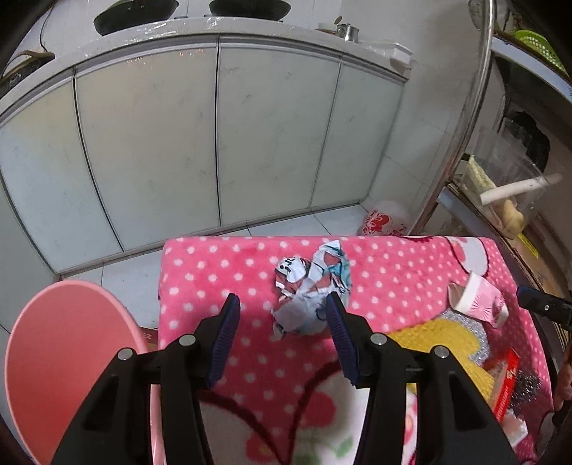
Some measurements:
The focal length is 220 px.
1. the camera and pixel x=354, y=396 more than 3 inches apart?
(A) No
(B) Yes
B
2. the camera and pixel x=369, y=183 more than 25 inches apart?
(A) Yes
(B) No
A
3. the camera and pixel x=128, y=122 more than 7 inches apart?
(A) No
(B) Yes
B
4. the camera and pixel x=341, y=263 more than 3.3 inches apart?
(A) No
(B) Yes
B
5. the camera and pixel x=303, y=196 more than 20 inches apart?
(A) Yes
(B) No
A
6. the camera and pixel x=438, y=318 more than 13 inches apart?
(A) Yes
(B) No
B
